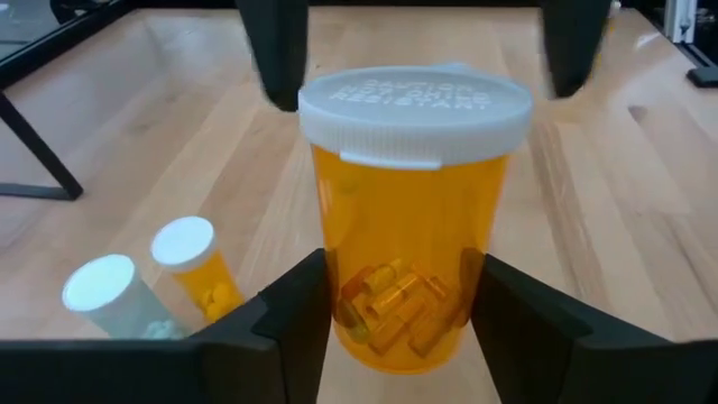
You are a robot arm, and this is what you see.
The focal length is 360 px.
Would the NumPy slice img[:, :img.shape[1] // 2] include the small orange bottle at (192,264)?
yes
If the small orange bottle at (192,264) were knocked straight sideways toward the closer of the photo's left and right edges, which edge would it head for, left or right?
left
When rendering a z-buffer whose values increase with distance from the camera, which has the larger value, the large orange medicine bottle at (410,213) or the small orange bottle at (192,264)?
the small orange bottle
